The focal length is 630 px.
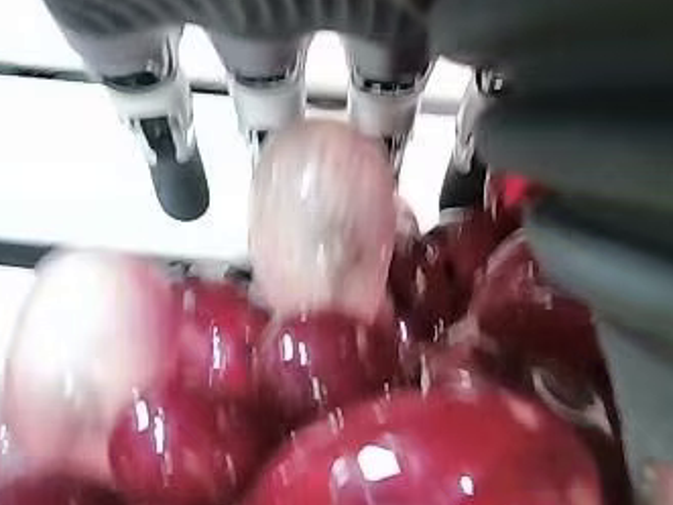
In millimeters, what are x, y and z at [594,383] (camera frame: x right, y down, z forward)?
(38, 20, 94)

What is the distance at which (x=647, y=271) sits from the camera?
63mm

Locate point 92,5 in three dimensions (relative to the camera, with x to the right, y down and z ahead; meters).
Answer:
(-0.033, -0.032, 0.092)

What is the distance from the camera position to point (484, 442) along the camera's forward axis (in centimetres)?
7.4

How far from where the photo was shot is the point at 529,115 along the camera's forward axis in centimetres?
6.6

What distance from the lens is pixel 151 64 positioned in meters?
0.11

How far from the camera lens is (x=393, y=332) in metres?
0.10

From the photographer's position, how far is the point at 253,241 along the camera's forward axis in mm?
114

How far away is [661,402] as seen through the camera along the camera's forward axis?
0.07m

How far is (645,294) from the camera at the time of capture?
0.06 m

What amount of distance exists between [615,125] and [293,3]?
44mm

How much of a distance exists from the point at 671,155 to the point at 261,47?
0.09 meters

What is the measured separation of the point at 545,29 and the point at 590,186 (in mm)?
14

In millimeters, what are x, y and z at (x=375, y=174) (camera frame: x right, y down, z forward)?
(7, -13, 115)

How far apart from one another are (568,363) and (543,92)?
48 mm

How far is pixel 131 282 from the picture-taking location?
0.09 metres
